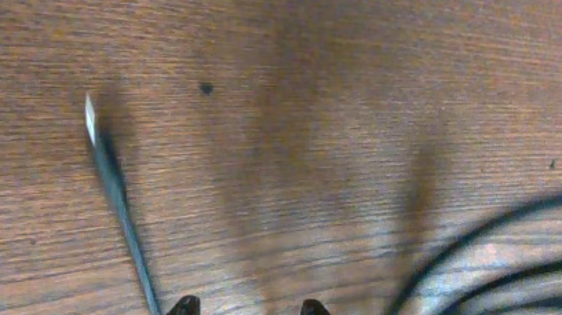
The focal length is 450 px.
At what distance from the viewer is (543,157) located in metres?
0.207

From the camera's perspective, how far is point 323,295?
0.533 ft

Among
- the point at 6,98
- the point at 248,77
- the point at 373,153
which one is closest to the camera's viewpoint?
the point at 6,98

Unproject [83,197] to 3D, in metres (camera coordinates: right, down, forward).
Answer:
(-0.058, 0.012, 0.128)

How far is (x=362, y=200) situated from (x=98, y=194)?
0.304 ft

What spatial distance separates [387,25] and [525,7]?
0.243 feet

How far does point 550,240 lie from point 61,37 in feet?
0.717

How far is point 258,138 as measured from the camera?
15.0 centimetres

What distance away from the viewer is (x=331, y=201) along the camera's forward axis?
6.38 inches

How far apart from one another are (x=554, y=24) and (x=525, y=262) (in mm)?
108

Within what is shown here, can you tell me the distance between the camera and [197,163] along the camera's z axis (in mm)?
142

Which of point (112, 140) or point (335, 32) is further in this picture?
point (335, 32)

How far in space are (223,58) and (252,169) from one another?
0.123 feet

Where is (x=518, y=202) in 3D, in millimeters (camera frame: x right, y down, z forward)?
(105, 20, 202)

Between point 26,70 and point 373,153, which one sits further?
point 373,153

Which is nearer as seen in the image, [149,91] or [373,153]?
[149,91]

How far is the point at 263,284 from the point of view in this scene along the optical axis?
15.2 centimetres

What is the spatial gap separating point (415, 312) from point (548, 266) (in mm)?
78

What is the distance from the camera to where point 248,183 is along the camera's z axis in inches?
5.86

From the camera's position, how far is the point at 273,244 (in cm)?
15.3

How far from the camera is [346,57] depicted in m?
0.163

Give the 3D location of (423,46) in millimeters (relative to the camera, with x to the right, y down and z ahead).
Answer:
(55, -43, 177)

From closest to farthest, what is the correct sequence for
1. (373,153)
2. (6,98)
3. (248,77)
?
(6,98) → (248,77) → (373,153)
